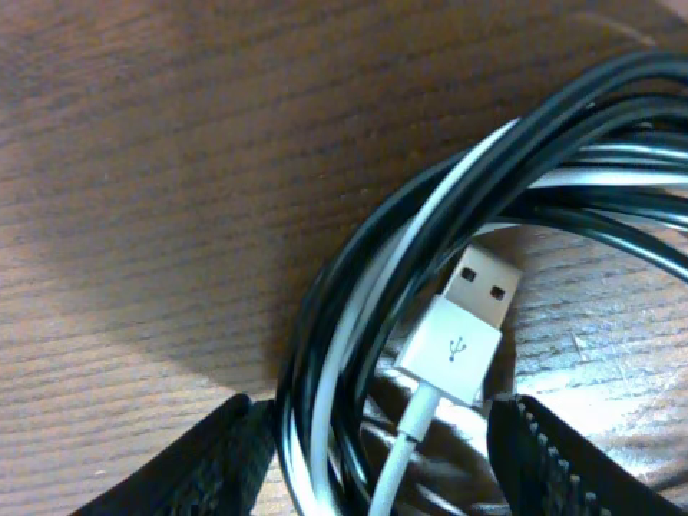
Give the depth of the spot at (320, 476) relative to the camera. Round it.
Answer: 8cm.
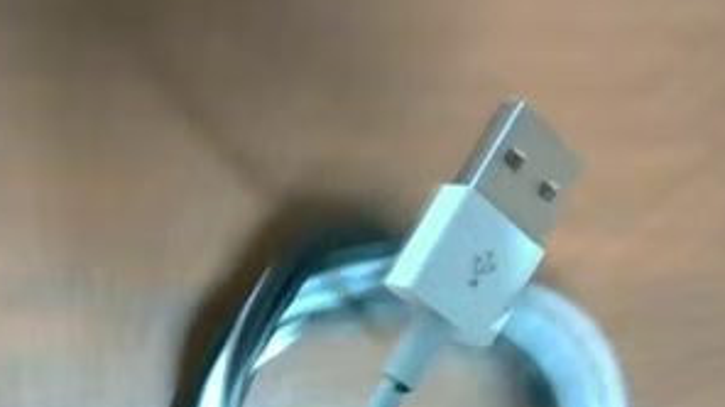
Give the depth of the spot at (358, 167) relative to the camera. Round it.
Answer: 22cm.
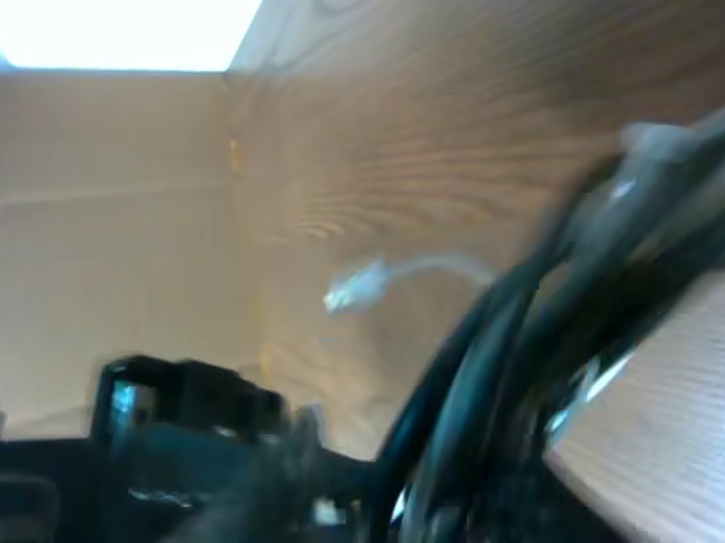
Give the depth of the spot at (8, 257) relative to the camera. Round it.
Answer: 86cm.
